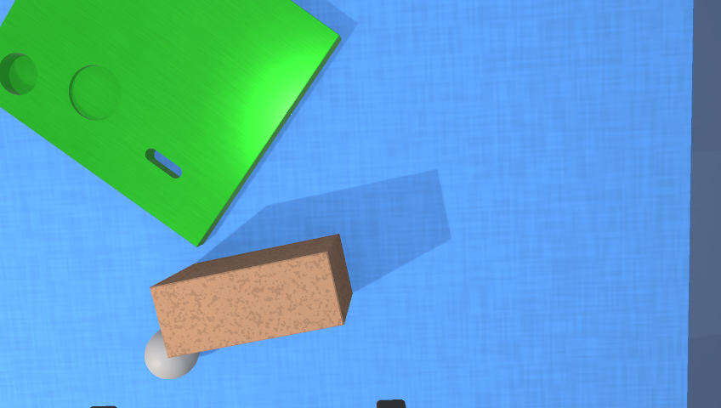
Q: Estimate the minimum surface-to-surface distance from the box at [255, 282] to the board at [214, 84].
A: 1.4 cm
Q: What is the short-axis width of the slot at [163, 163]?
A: 1.0 cm
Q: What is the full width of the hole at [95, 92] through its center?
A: 4.2 cm
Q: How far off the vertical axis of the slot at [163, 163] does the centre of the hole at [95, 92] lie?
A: 7.4 cm
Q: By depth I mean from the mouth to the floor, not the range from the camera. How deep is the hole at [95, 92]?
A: 0.3 cm
